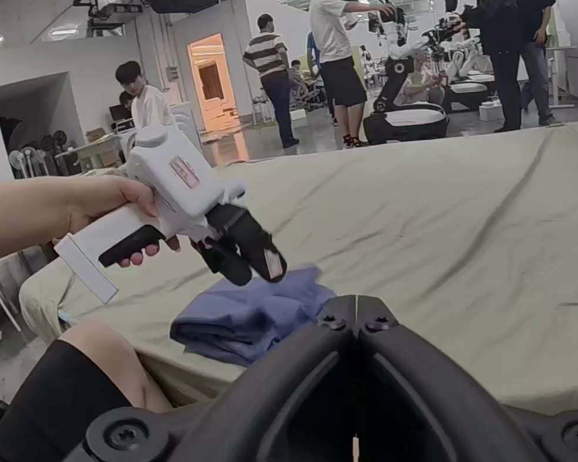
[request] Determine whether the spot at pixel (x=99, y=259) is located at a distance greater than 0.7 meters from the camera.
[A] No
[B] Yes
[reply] [A] No
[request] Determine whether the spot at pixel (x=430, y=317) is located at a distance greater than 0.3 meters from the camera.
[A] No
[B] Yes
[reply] [B] Yes
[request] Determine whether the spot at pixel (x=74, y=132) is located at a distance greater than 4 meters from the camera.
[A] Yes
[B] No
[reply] [A] Yes
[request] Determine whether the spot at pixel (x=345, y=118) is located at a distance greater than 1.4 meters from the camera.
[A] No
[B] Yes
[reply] [B] Yes
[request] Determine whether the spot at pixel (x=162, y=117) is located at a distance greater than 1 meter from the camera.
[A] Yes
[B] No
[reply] [A] Yes
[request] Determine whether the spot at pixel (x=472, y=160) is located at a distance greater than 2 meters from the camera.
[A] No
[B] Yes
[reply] [A] No
